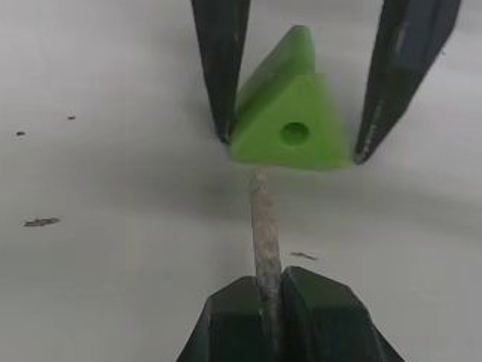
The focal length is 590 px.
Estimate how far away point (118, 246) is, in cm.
13.5
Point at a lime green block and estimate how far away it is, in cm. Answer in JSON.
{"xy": [289, 118], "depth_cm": 15.2}
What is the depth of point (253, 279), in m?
0.097
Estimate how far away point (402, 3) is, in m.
0.146
